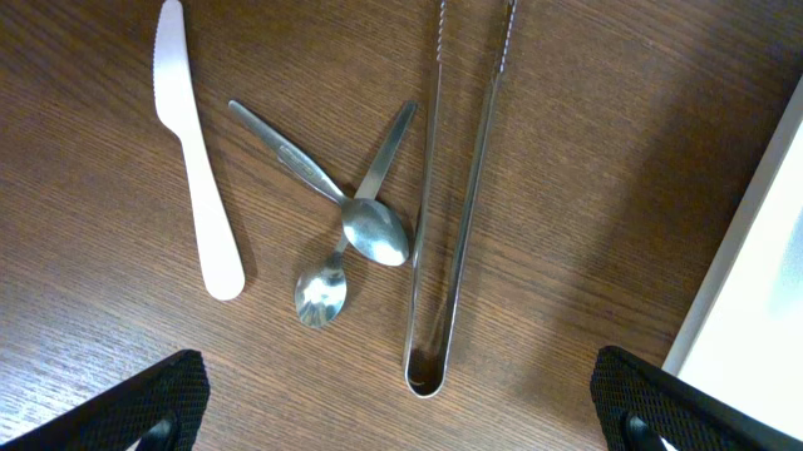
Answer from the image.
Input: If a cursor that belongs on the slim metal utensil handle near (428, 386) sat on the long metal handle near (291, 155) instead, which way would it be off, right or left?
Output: Left.
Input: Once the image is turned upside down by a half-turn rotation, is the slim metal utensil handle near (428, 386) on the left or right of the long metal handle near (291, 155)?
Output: Left.
